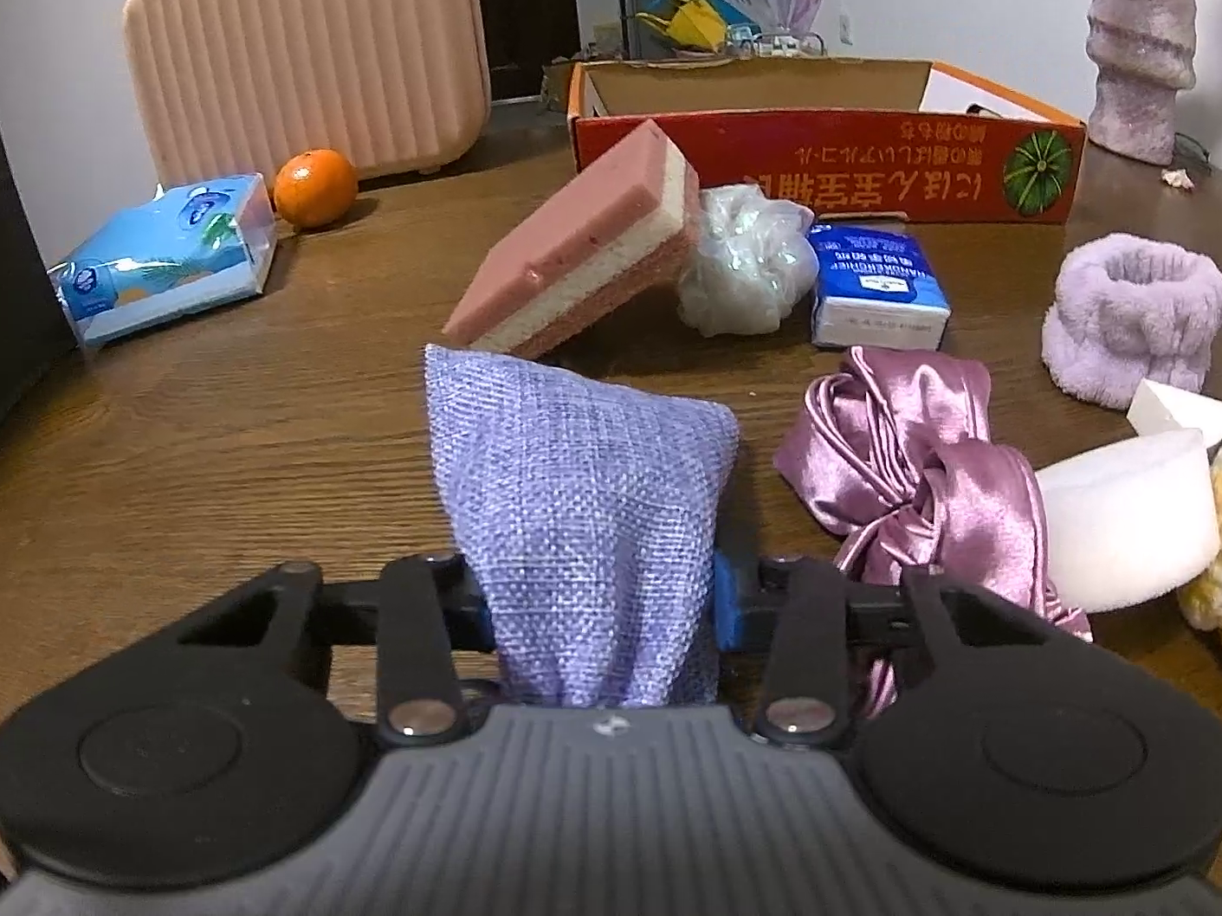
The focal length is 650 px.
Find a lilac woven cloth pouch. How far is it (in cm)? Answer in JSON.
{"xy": [581, 492], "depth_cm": 12.1}
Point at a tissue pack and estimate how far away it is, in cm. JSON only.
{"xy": [191, 249], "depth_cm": 31.2}
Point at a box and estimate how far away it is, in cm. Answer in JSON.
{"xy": [918, 139], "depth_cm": 32.1}
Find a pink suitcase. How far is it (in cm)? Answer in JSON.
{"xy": [336, 22], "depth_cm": 40.9}
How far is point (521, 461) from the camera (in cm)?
12.4
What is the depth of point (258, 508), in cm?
20.3
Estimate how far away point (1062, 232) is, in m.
0.34
